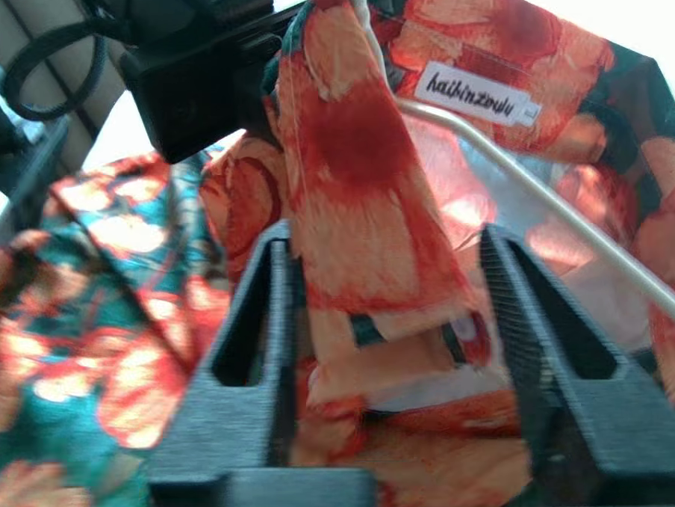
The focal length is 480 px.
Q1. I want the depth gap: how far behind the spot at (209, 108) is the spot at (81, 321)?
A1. 5.6 inches

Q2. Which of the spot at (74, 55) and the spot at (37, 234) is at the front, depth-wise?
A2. the spot at (37, 234)

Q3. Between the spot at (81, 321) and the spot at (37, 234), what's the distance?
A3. 4.1 inches

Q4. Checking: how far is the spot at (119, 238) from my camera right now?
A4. 15.1 inches

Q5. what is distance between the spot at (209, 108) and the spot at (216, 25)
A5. 1.3 inches

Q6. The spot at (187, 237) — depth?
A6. 14.8 inches

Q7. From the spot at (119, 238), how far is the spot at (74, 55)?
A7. 42.4 inches

